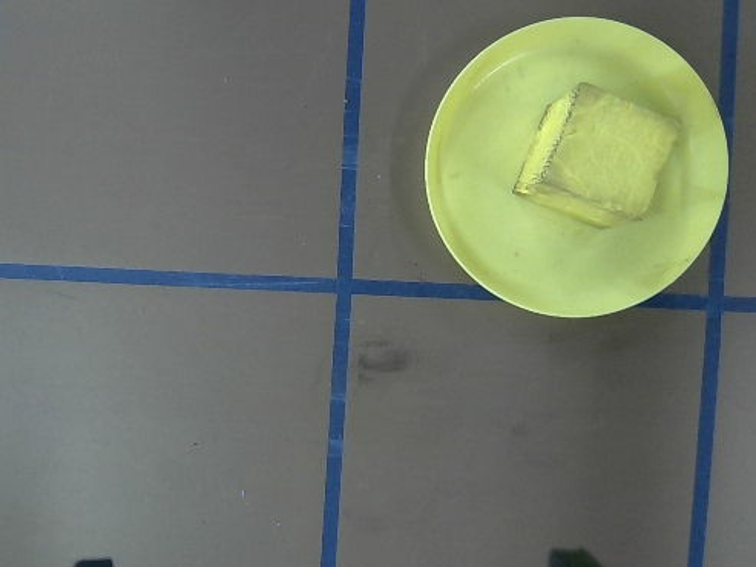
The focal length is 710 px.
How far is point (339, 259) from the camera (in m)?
0.462
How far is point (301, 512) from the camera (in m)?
0.469
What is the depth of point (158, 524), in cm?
47.3
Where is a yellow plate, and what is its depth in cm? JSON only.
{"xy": [551, 264], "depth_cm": 45.3}
